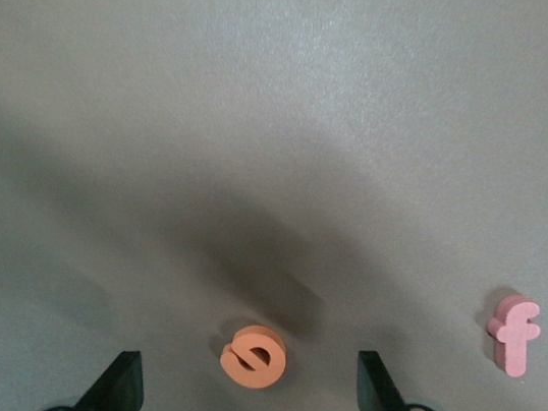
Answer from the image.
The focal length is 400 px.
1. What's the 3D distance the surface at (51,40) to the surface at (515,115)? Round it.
around 7 inches
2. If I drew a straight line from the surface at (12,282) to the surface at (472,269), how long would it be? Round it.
around 8 inches
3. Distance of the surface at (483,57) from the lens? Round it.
around 6 inches
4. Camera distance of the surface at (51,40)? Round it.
around 6 inches
